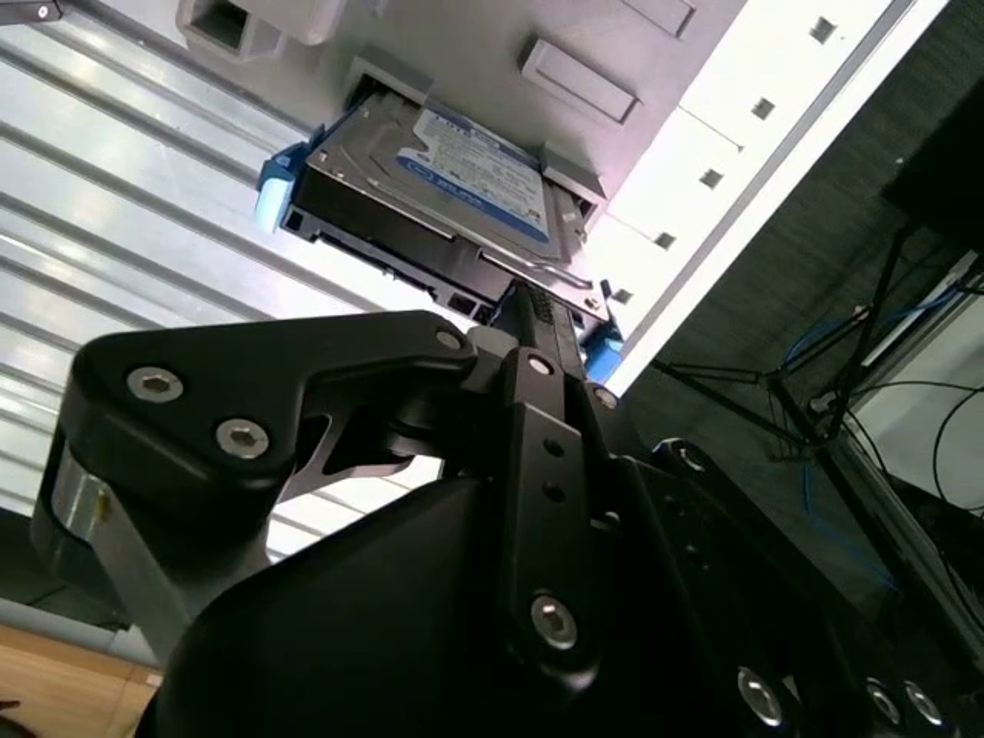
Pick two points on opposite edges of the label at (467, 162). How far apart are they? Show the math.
Real span ~ 5.8 cm
Endpoints: (413, 132), (545, 205)
Span in pixels = sqrt((545 - 413)**2 + (205 - 132)**2) = 151 px
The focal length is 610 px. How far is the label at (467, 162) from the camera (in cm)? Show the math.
Distance = focal length * real span / span in pixels = 610 * 5.8 / 151 = 23.4 cm
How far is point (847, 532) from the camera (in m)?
1.612
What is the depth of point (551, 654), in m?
0.061
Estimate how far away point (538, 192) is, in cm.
25.2
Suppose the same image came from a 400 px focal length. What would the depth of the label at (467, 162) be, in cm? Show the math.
Distance = focal length * real span / span in pixels = 400 * 5.8 / 151 = 15.4 cm
